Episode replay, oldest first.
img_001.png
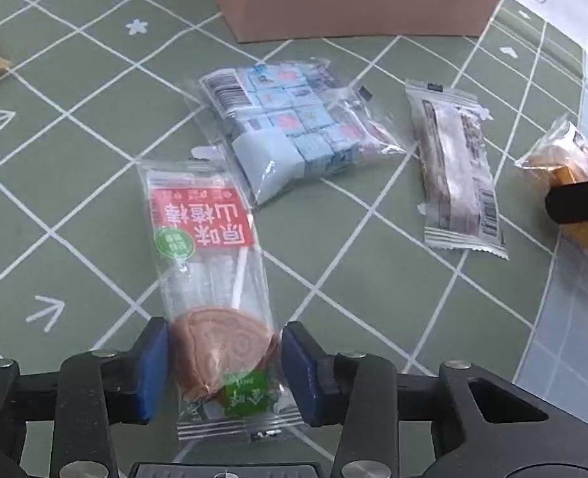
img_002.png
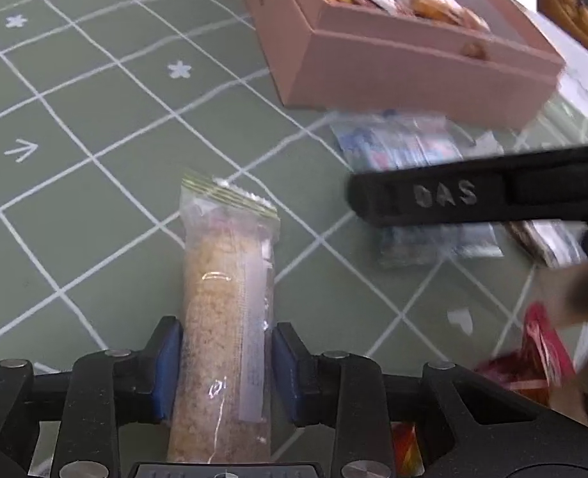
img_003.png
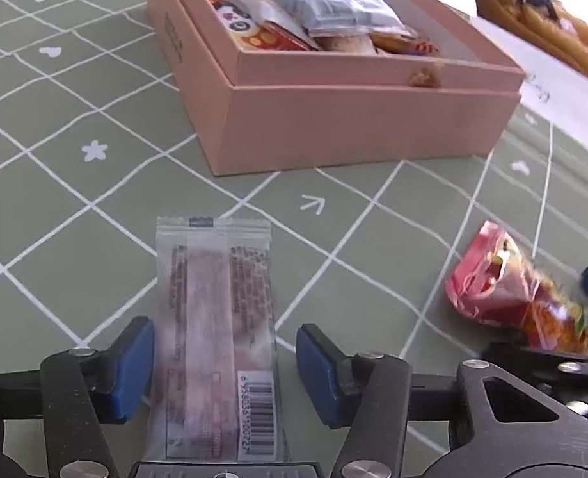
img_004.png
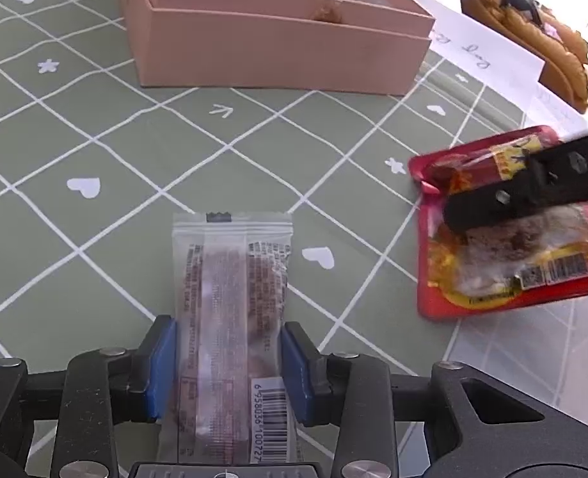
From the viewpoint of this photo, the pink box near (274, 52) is 277 millimetres away.
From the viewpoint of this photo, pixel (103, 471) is 60 millimetres away.
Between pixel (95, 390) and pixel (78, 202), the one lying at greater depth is pixel (78, 202).
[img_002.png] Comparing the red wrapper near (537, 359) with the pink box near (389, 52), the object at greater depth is the pink box.
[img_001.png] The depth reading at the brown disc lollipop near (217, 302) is 148 millimetres.
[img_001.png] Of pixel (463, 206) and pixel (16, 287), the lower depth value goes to pixel (16, 287).
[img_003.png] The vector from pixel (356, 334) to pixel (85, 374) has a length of 122 millimetres.
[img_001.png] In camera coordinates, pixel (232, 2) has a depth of 256 millimetres.
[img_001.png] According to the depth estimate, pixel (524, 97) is 306 millimetres from the camera.
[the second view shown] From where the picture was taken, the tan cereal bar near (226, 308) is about 145 millimetres away.
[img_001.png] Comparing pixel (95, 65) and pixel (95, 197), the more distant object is pixel (95, 65).
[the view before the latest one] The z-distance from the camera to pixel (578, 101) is 442 millimetres.
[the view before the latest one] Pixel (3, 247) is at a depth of 170 millimetres.
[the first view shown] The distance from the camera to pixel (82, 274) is 171 millimetres.
